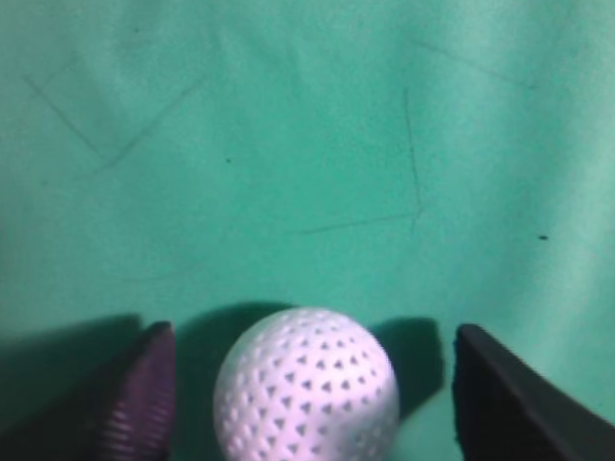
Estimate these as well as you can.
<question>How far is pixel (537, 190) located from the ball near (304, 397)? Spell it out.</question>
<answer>Seventy-eight millimetres</answer>
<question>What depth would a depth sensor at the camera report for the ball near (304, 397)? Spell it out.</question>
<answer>One hundred two millimetres</answer>
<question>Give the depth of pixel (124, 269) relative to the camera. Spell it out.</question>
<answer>One hundred thirty-eight millimetres</answer>
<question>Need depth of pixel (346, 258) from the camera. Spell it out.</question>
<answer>One hundred thirty-seven millimetres</answer>
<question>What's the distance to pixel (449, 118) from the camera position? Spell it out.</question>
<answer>One hundred thirty millimetres</answer>
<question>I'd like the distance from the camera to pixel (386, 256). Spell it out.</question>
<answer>One hundred thirty-eight millimetres</answer>
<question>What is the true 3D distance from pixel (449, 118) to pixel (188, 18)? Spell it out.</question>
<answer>Sixty-nine millimetres</answer>
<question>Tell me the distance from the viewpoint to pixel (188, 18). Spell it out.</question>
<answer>One hundred twenty-eight millimetres</answer>
